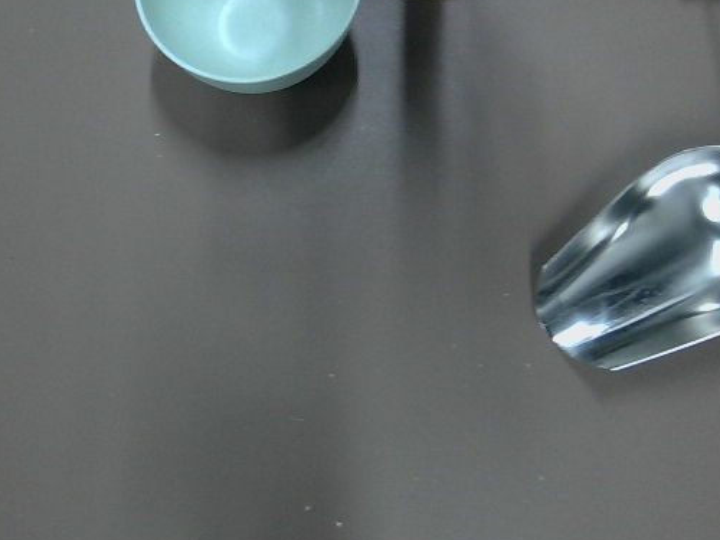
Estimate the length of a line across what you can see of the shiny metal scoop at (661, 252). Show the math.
Actual size ≈ 9.3 cm
Edges: (635, 180), (694, 343)
Apparent size = sqrt((694 - 635)^2 + (343 - 180)^2) = 173 px
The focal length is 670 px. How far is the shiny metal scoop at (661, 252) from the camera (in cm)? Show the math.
Depth = focal length * actual size / apparent size = 670 * 9.3 / 173 = 36.0 cm
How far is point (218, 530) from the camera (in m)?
0.379
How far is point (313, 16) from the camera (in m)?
0.424
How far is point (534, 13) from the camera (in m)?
0.423
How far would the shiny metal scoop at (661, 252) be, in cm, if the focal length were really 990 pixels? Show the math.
Depth = focal length * actual size / apparent size = 990 * 9.3 / 173 = 53.2 cm
